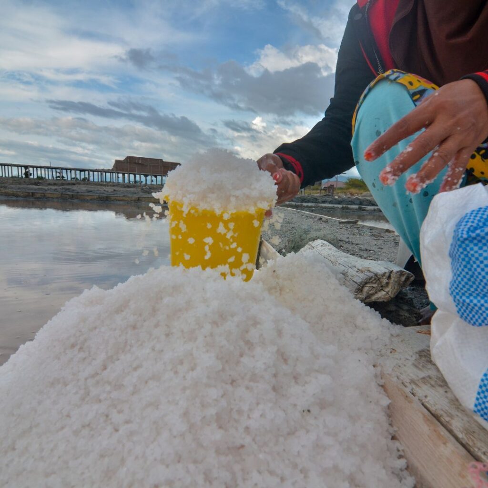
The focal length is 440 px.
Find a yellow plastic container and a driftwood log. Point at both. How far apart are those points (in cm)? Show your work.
Yellow plastic container: pixel (215, 239), depth ≈ 83.6 cm
Driftwood log: pixel (362, 273), depth ≈ 94.3 cm
Gap in the image plane ≈ 31.9 cm
Depth gap = 94.3 - 83.6 = 10.7 cm
Straight-line distance = sqrt(gap in the image plane^2 + depth gap^2) = sqrt(31.9^2 + 10.7^2) = 33.6 cm
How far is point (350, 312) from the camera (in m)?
0.799
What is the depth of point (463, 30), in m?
0.837
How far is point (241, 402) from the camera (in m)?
0.603
